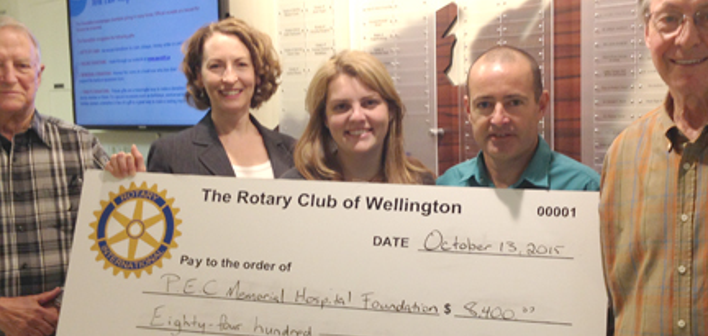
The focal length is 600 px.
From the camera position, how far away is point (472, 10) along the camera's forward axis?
7.16ft

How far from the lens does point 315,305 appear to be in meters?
1.43

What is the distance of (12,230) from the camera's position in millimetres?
1880

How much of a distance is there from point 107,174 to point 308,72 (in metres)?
1.09

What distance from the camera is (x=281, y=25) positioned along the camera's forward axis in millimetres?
2597

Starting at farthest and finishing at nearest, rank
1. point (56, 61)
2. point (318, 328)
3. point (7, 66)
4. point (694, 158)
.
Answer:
point (56, 61), point (7, 66), point (318, 328), point (694, 158)

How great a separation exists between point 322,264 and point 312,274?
0.11 feet

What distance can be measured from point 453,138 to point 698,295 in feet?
4.17

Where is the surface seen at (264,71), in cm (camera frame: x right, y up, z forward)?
(-31, 34, 213)

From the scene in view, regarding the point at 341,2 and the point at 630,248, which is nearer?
the point at 630,248

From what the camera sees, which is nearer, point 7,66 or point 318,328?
point 318,328

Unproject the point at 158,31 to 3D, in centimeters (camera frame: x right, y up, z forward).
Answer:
(-94, 65, 298)

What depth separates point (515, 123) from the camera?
1545 mm

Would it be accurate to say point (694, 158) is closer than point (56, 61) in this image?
Yes

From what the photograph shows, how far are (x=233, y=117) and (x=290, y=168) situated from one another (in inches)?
10.6

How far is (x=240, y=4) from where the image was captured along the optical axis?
2.76 m

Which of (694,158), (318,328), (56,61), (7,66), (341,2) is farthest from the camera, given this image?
(56,61)

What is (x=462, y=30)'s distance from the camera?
2.21m

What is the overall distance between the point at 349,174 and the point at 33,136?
3.27 ft

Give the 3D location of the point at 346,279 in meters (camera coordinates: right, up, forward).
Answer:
(-0.02, -0.27, 1.42)

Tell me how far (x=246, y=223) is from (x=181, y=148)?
61 cm

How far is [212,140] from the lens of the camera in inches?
80.9

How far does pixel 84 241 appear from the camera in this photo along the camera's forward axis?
5.40 ft
